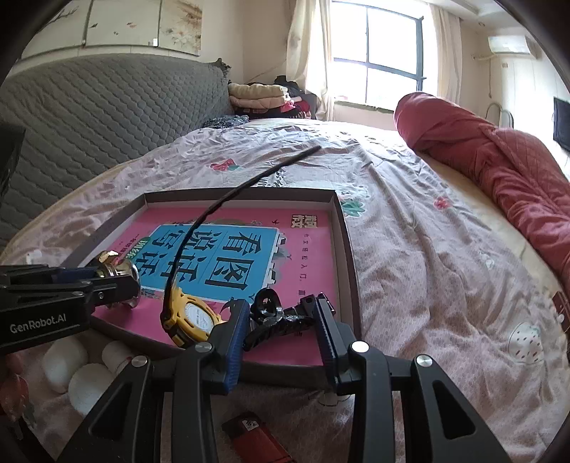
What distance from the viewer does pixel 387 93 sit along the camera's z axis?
245.2 centimetres

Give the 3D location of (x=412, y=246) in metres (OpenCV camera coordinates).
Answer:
(0.159, -0.003, 0.235)

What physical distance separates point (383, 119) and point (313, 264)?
9.489ft

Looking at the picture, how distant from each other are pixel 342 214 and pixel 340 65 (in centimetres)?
352.3

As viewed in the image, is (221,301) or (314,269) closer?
(221,301)

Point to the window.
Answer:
(378, 61)

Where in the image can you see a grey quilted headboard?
[107, 103]

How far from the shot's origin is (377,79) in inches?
92.90

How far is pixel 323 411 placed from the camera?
0.332ft

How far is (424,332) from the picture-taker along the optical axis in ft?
0.459

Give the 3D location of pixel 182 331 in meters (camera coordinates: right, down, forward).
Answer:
(-0.055, 0.045, 0.105)

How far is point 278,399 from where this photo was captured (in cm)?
10.8

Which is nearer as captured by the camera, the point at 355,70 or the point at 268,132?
the point at 268,132

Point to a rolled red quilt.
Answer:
[499, 167]

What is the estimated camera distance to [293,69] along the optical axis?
6.325 ft

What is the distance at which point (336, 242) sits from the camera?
21.8 centimetres

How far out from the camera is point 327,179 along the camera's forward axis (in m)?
0.411

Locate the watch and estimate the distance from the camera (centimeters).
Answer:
(191, 317), 11.4 centimeters

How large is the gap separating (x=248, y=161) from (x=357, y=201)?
29.4cm

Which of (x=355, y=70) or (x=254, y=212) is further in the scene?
(x=355, y=70)

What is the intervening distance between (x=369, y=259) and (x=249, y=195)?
0.176 m
